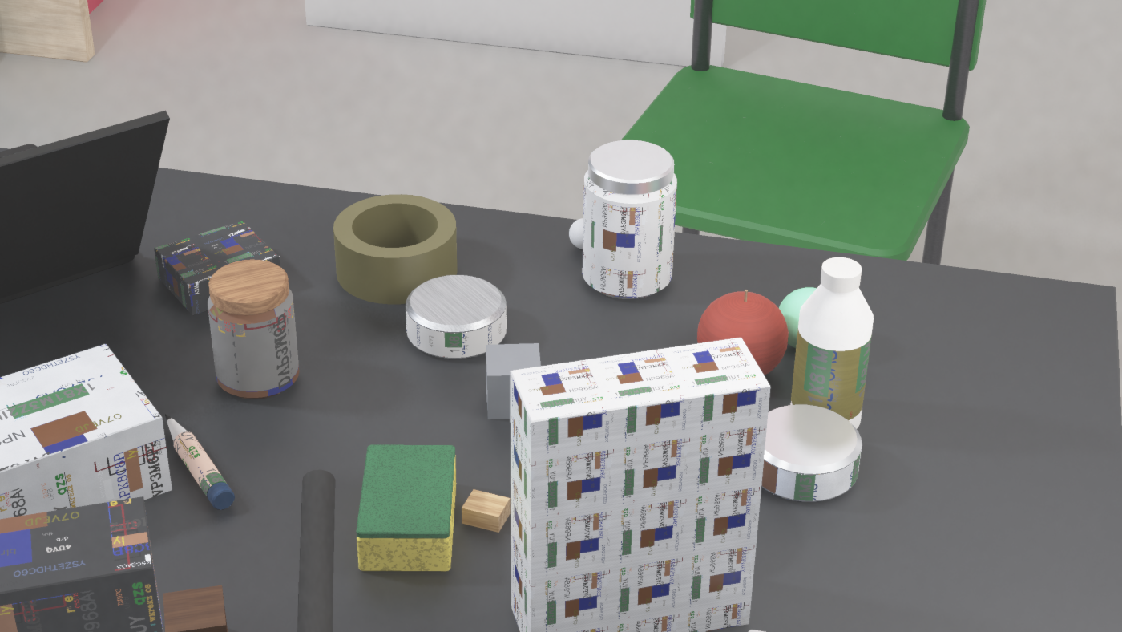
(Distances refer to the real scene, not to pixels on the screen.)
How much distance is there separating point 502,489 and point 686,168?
3.825 feet

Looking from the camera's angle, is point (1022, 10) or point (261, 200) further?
point (1022, 10)

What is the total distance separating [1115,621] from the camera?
1.304 m

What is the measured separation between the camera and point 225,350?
1481 mm

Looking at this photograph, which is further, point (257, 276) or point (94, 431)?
point (257, 276)

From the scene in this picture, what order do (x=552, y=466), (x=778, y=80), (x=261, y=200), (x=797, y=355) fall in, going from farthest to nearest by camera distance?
1. (x=778, y=80)
2. (x=261, y=200)
3. (x=797, y=355)
4. (x=552, y=466)

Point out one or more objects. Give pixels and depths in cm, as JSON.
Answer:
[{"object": "box", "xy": [203, 258], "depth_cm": 162.5}, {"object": "block", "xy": [486, 510], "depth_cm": 137.4}]

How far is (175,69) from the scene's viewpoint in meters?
3.762

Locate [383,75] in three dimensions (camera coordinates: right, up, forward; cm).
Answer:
(-35.8, 48.4, 374.8)

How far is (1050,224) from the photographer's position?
10.809 feet

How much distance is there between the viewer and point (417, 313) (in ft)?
5.091

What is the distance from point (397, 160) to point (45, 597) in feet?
8.075

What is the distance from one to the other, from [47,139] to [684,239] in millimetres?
2114

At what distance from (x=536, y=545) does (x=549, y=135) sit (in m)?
2.394

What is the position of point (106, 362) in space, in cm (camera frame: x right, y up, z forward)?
(-35.0, -3.5, 142.9)

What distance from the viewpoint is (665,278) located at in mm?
1638

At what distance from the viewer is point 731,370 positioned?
1.195 m

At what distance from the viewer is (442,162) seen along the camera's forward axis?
11.341 feet
